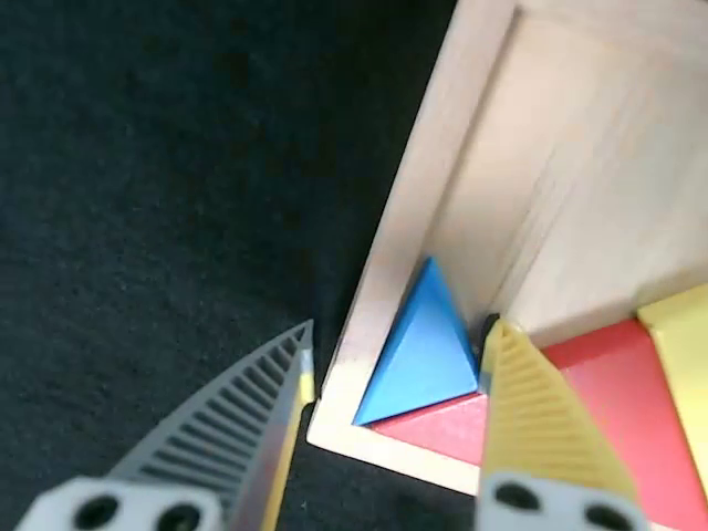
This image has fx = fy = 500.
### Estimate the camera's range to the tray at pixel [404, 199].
Close to 4 inches.

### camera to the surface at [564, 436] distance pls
Close to 3 inches.

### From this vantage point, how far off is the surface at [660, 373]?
Approximately 4 inches.

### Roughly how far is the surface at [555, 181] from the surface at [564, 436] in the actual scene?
Just about 2 inches.

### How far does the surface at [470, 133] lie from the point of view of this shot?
About 4 inches.

